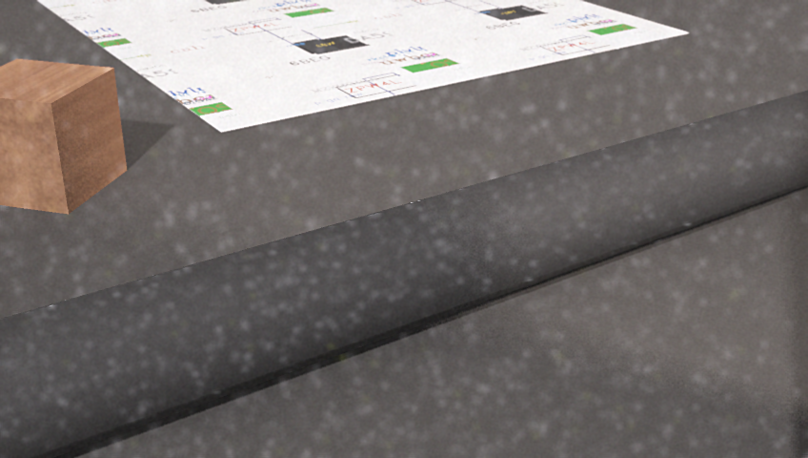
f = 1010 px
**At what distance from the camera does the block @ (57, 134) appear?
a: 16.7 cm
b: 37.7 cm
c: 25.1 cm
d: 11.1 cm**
c

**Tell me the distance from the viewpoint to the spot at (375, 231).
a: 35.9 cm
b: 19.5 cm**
b

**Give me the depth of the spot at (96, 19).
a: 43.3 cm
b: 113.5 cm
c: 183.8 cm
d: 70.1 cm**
a

